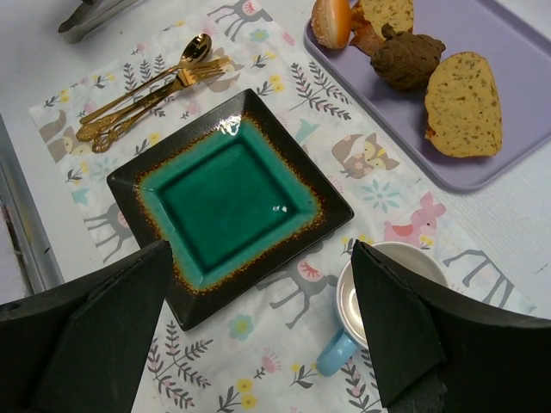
Give me the depth of the point at column 522, row 176. Tell me briefly. Answer: I'd say 36.2 cm.
Nearer to camera: the point near column 405, row 58, or the blue-handled white cup near column 348, row 303? Tell me briefly. Answer: Looks like the blue-handled white cup.
Estimate the distance from the camera to the point at column 207, row 145. Tell me briefly. Answer: The depth is 40.4 cm.
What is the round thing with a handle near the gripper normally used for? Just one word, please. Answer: Drinking
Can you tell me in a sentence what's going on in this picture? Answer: A gripper with two dark fingers hovers over a table set with a square green and black plate, gold cutlery and a cup on an animal-print cloth, with a purple tray of bread-like food nearby.
What's the depth of the point at column 291, row 285 in this frame? Tell me briefly. Answer: The depth is 35.0 cm.
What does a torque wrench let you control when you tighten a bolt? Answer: How much torque is applied
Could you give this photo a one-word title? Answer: Tableware
